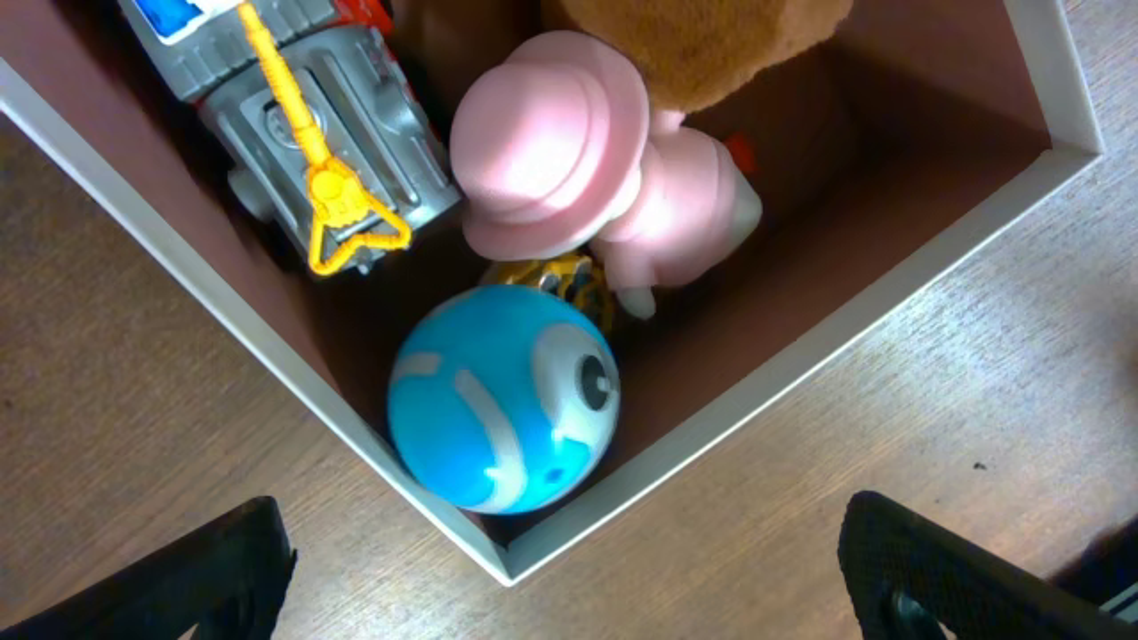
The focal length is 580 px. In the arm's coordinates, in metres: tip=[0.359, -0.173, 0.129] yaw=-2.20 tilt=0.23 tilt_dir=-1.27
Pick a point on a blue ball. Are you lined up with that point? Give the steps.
Blue ball: at (504, 399)
Going straight down, the gripper lands at: (544, 424)
Error right in the picture ≈ -0.009 m
Error up in the picture ≈ 0.006 m
Picture right, in the arm's axes = (cos(yaw), sin(yaw)) = (cos(-2.20), sin(-2.20)) = (-0.589, -0.808)
Picture up, in the arm's axes = (-sin(yaw), cos(yaw)) = (0.808, -0.589)
Move = error right × picture right + error up × picture up = -0.009 × (-0.589, -0.808) + 0.006 × (0.808, -0.589) = (0.010, 0.004) m
New position = tip + move = (0.359, -0.173) + (0.010, 0.004) = (0.369, -0.169) m
Distance to move = √(0.010² + 0.004²) = 0.011 m
Lined up (within 0.02 m)? 0.011 < 0.02, so yes
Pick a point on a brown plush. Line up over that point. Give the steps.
Brown plush: at (701, 43)
Going straight down, the gripper lands at: (544, 424)
Error right in the picture ≈ 0.044 m
Error up in the picture ≈ 0.086 m
Picture right, in the arm's axes = (cos(yaw), sin(yaw)) = (cos(-2.20), sin(-2.20)) = (-0.589, -0.808)
Picture up, in the arm's axes = (-sin(yaw), cos(yaw)) = (0.808, -0.589)
Move = error right × picture right + error up × picture up = 0.044 × (-0.589, -0.808) + 0.086 × (0.808, -0.589) = (0.044, -0.086) m
New position = tip + move = (0.359, -0.173) + (0.044, -0.086) = (0.403, -0.259) m
Distance to move = √(0.044² + (-0.086)²) = 0.097 m
Lined up to begin with (within 0.02 m)? 0.097 ≥ 0.02, so no
